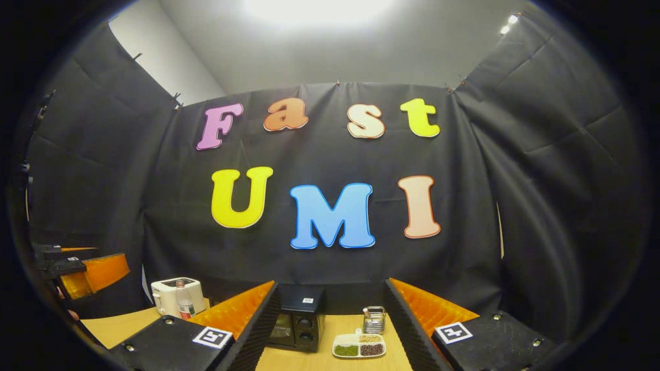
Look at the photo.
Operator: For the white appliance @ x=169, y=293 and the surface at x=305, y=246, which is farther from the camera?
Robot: The surface at x=305, y=246
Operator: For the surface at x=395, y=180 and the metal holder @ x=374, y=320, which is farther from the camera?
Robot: The surface at x=395, y=180
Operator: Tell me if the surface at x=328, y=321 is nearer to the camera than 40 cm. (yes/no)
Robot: No
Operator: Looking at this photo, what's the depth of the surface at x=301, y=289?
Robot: 60.9 cm
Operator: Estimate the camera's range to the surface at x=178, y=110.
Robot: 108.2 cm
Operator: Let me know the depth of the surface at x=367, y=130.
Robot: 93.1 cm
